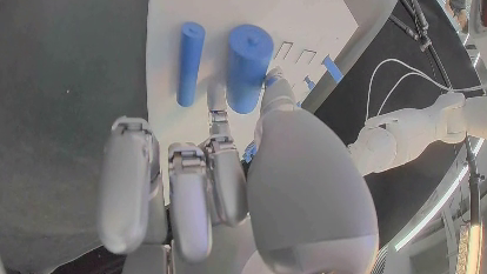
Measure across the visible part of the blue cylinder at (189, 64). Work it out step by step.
True size ≈ 4.9 cm
Edge pixels: (187, 106), (193, 23)
Size in the image = √((193 − 187)² + (106 − 23)²) = 83 px
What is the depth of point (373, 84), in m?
0.605
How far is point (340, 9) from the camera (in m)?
0.186
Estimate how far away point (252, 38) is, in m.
0.106
